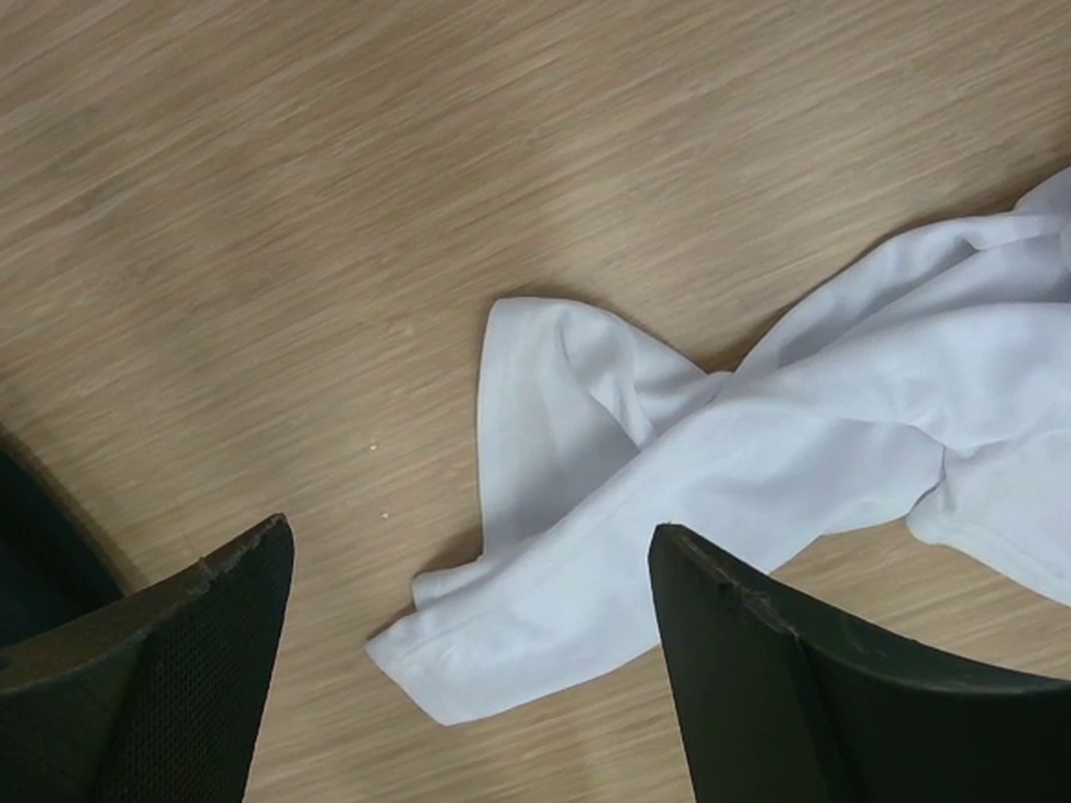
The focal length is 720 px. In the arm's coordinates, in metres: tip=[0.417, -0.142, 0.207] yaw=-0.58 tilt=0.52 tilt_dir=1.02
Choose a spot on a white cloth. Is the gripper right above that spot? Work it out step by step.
White cloth: pixel (914, 393)
Going straight down, the gripper lands at: (487, 341)
Offset right in the picture: about 0.180 m
Offset up in the picture: about -0.015 m
Picture right, in the arm's axes = (cos(yaw), sin(yaw)) = (cos(-0.58), sin(-0.58)) = (0.836, -0.548)
Picture up, in the arm's axes = (-sin(yaw), cos(yaw)) = (0.548, 0.836)
Move = offset right * picture right + offset up * picture up = 0.180 * (0.836, -0.548) + (-0.015) * (0.548, 0.836) = (0.142, -0.111) m
Goal = tip + move = (0.417, -0.142) + (0.142, -0.111) = (0.559, -0.253) m
Length of the move = sqrt(0.142^2 + (-0.111)^2) = 0.180 m
Lined up (within 0.02 m)? 0.180 >= 0.02, so no
